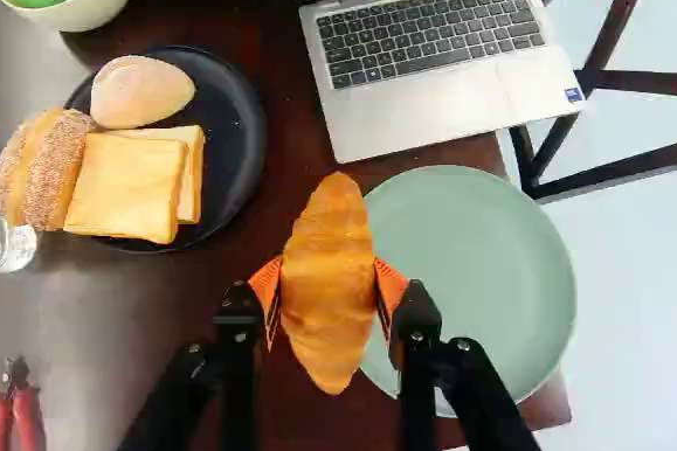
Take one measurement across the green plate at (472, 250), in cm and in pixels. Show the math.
Actual size ~ 24.1 cm
Edges: (410, 171), (559, 359)
Apparent size = sqrt((559 - 410)**2 + (359 - 171)**2) = 240 px
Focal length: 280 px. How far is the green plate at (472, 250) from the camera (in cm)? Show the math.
Distance = focal length * actual size / apparent size = 280 * 24.1 / 240 = 28.1 cm
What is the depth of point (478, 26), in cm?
33.7
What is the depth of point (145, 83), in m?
0.290
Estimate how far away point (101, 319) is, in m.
0.299
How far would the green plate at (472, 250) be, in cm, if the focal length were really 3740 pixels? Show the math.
Distance = focal length * actual size / apparent size = 3740 * 24.1 / 240 = 375.6 cm
